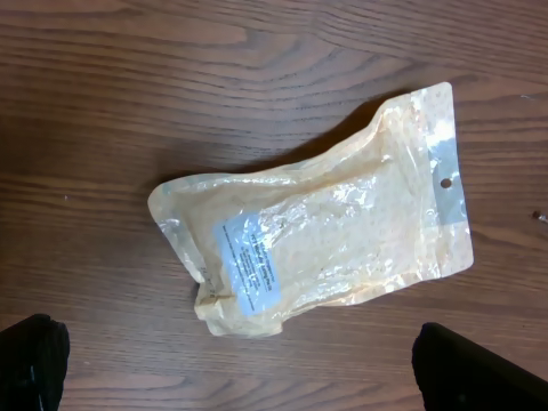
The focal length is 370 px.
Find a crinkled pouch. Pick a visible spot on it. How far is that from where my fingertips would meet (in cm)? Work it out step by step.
Where the fingertips would meet: at (232, 337), depth ≈ 9.5 cm
Crinkled pouch: at (322, 232), depth ≈ 26.8 cm
Ahead = object depth − fingertip depth = 26.8 − 9.5 = 17.3 cm
Right of the fingertips ≈ 6.3 cm
Down from the fingertips ≈ -1.5 cm
Total distance = √(ahead² + right² + down²) = √(17.3² + 6.3² + (-1.5)²) = 18.5 cm
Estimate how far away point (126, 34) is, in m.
0.25
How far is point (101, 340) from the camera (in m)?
0.30
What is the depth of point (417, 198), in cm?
28.3
